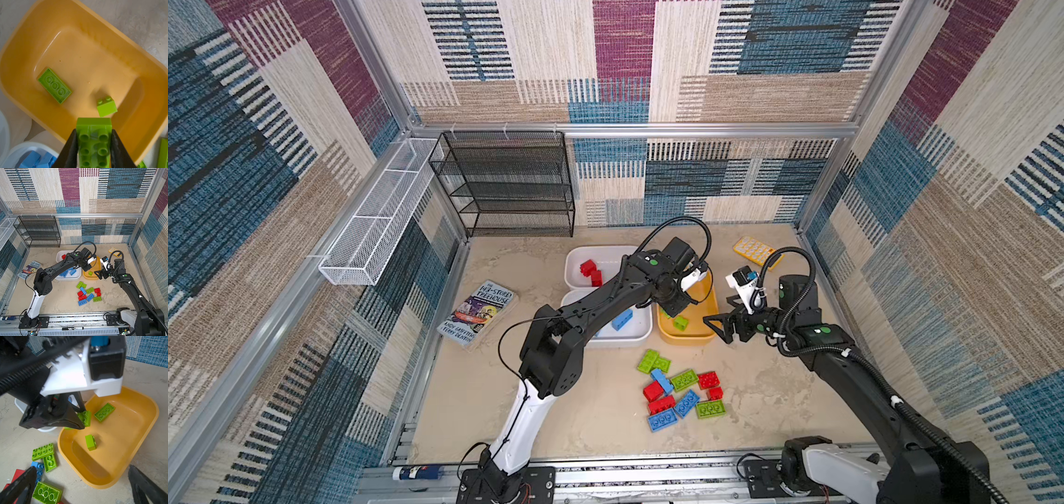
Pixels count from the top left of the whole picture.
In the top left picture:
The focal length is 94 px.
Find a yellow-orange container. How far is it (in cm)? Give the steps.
Position in the image: (14, 47)
Endpoints: (15, 30), (158, 137)
Size in the image = sqrt((158 - 15)^2 + (137 - 30)^2) = 179 px
Real size: about 24.5 cm
Depth = focal length * real size / size in the image = 94 * 24.5 / 179 = 12.9 cm
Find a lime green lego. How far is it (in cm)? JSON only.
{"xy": [94, 143], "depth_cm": 8.1}
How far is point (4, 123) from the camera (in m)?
0.13
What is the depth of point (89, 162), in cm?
8.1
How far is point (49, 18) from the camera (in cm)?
15.8
